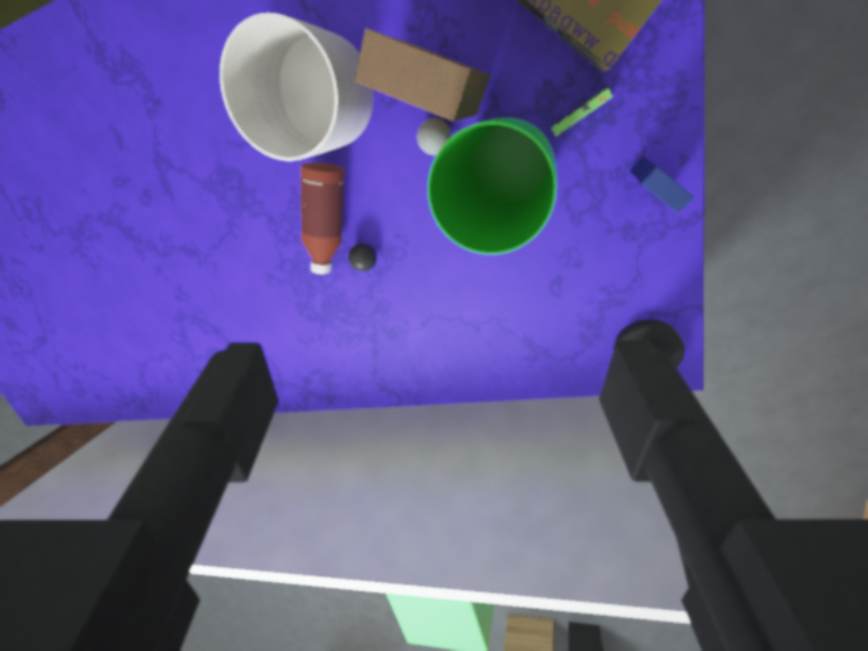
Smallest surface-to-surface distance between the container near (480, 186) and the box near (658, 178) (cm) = 9
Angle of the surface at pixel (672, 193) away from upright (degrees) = 90
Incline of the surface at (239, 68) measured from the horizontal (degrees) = 89
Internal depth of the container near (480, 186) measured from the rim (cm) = 19
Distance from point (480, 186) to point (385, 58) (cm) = 21
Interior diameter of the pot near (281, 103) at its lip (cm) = 14
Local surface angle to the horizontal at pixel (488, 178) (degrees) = 0
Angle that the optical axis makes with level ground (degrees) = 59
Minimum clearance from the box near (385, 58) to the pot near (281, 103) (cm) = 3
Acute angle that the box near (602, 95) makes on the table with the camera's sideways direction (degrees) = 37
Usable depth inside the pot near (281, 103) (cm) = 11
